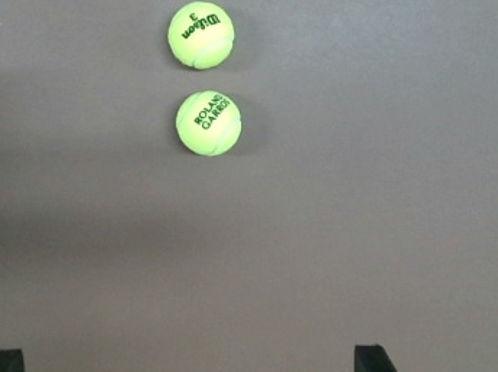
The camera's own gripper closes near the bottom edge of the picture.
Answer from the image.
- How far is the tennis ball @ (210, 126) displaced vertically from the end effector's aim, in the end effector frame? Use a full sentence.
- The TCP, moving up or down in the tool frame to center on the tennis ball @ (210, 126), needs to go 4.0 centimeters up.
- The tennis ball @ (210, 126) — how far ahead of the fingertips along the approach axis? Use a full sentence.
- In the gripper's forward direction, the gap from the tips to the tennis ball @ (210, 126) measures 41.2 centimeters.
